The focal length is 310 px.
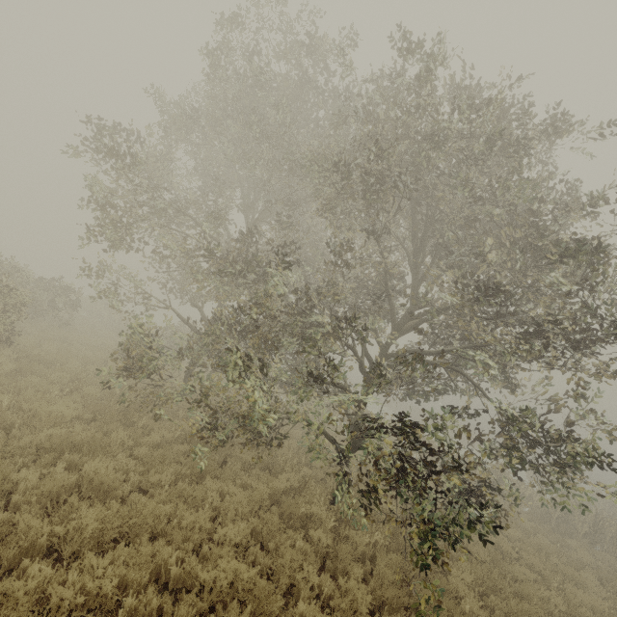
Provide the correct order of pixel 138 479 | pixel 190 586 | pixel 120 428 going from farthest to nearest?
pixel 120 428
pixel 138 479
pixel 190 586

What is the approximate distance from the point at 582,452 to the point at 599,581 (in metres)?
10.7

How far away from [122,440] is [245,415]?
318 cm

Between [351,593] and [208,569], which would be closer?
[208,569]

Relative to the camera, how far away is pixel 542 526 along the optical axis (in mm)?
14555

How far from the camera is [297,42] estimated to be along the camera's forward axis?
11055 mm

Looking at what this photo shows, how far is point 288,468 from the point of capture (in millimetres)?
9500

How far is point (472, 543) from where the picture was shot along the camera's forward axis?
9.09m

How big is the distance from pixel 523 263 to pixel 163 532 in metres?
8.68

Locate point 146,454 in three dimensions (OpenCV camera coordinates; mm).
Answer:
(-4027, 3621, 7648)

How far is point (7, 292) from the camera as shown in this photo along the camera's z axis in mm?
11359

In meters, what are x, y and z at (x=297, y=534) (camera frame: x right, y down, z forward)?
(-0.24, 4.96, 6.77)

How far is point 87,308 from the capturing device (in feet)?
84.0

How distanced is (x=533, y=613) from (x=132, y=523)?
8707 millimetres

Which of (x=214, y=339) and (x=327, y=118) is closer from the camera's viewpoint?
(x=214, y=339)

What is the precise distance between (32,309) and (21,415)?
12.8 metres

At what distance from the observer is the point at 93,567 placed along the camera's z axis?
4.30 meters

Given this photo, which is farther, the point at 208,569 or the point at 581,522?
the point at 581,522

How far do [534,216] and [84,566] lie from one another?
10.4m

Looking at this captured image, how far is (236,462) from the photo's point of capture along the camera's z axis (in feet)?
30.4

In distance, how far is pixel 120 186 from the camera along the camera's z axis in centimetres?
1099

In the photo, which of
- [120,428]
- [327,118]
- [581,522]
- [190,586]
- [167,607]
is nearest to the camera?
[167,607]

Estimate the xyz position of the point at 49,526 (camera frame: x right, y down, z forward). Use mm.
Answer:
(-3792, 3199, 4520)
